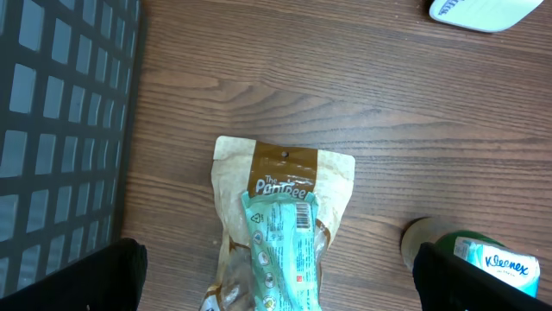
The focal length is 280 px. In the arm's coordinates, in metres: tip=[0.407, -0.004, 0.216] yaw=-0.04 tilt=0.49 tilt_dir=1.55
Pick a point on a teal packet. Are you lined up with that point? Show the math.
Teal packet: pixel (280, 215)
Spot straight below the gripper: (276, 197)
Error right in the image ≈ 0.004 m
Error up in the image ≈ -0.016 m
Image right, in the arm's axes = (cos(yaw), sin(yaw)) = (cos(-0.04), sin(-0.04)) = (0.999, -0.040)
Image up, in the arm's axes = (-sin(yaw), cos(yaw)) = (0.040, 0.999)
Move = error right × image right + error up × image up = 0.004 × (0.999, -0.040) + (-0.016) × (0.040, 0.999) = (0.003, -0.016) m
New position = tip + move = (0.407, -0.004) + (0.003, -0.016) = (0.410, -0.020) m
Distance to move = √(0.003² + (-0.016)²) = 0.016 m
Lined up (within 0.02 m)? 0.016 < 0.02, so yes
